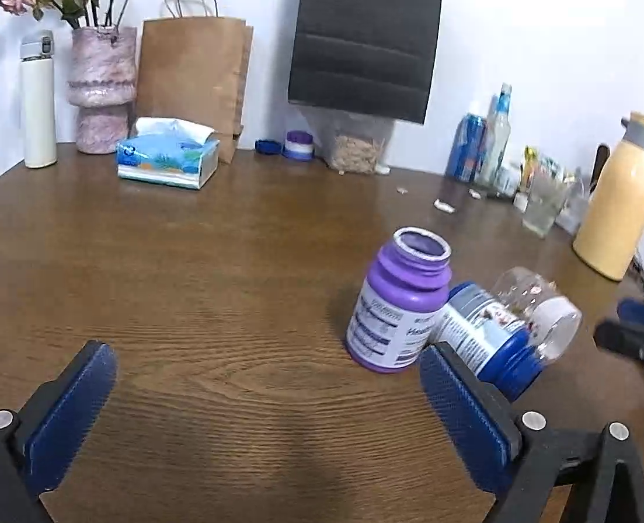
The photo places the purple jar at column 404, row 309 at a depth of 9 inches.
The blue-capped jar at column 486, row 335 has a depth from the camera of 9 inches.
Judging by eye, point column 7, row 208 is 13 inches from the camera.
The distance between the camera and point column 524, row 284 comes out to 12 inches.
